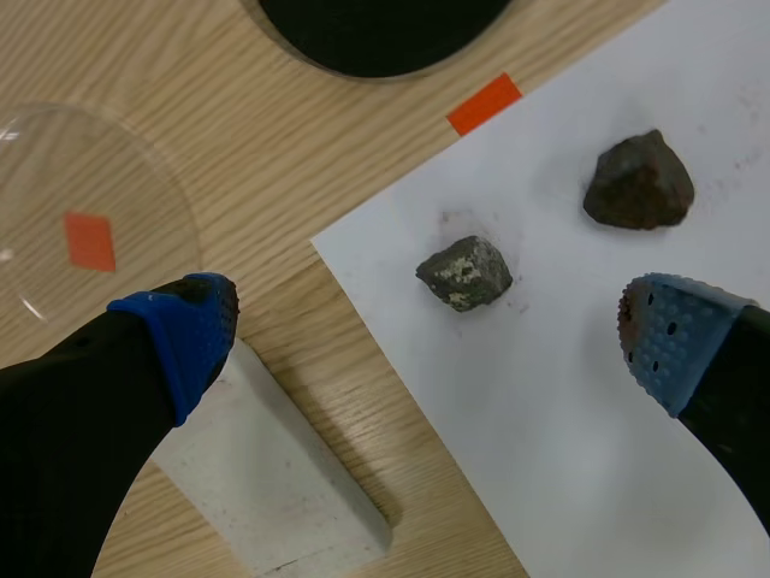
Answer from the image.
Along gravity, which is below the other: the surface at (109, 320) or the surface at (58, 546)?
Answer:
It's the surface at (109, 320).
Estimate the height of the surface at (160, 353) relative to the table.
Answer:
Its height is 0.080 m.
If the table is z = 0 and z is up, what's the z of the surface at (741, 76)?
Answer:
Its height is 0.000 m.
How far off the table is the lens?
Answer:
The camera is at 0.148 m.
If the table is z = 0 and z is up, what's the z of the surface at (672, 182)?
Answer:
Its height is 0.018 m.
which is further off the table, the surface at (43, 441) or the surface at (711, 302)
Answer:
The surface at (43, 441) is higher.
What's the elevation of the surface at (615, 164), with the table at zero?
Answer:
It's 0.019 m up.
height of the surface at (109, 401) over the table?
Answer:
Its height is 0.093 m.
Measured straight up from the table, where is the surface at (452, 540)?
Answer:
It's 0.000 m up.
